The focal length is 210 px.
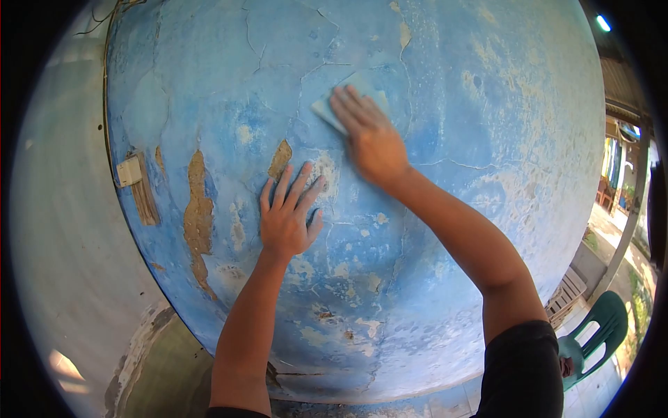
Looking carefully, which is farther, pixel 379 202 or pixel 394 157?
pixel 379 202

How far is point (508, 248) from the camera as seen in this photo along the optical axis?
0.757ft

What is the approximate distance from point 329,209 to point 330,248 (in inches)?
3.46

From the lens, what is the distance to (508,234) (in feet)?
1.403

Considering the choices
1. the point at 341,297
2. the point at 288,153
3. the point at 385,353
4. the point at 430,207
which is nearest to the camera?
the point at 430,207

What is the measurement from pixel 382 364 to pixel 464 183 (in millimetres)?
743

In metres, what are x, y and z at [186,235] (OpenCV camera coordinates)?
(-0.374, 0.049, 0.427)

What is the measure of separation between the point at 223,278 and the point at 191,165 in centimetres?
29.6

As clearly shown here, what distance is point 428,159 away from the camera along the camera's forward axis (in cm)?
35.1

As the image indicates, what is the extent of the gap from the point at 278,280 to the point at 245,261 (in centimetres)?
14.5

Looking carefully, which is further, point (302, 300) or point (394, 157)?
point (302, 300)

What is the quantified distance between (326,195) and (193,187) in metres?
0.287

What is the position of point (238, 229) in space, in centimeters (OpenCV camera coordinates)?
(-21.3, 2.9, 42.0)

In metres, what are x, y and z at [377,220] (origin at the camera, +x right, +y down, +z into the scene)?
(0.075, 0.010, 0.407)

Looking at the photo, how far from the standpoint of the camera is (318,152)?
0.351m

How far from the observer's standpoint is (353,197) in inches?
15.31

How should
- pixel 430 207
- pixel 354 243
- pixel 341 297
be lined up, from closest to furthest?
pixel 430 207 < pixel 354 243 < pixel 341 297

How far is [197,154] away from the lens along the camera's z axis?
34.5 centimetres

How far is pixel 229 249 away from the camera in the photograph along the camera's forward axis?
443 mm

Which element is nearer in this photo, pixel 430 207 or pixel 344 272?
pixel 430 207

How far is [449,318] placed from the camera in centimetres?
56.4

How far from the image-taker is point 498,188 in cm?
37.4

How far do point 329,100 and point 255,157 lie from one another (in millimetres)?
164
